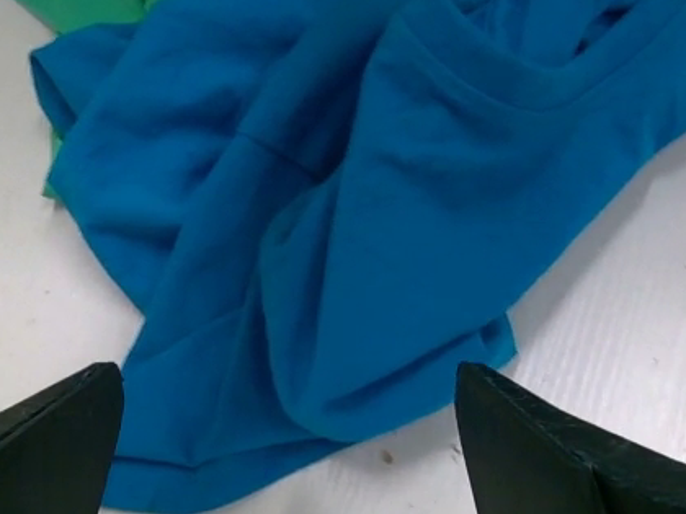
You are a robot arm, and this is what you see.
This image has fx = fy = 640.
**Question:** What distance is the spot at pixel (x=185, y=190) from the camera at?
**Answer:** I'd say 278 mm.

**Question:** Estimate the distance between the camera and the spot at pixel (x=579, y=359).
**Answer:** I'd say 253 mm.

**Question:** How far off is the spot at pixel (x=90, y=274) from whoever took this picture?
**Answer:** It's roughly 299 mm from the lens.

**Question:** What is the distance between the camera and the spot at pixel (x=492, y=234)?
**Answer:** Somewhere near 233 mm.

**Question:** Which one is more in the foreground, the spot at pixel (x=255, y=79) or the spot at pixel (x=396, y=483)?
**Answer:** The nearer one is the spot at pixel (x=396, y=483).

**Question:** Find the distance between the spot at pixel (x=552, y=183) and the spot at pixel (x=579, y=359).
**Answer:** Looks like 70 mm.

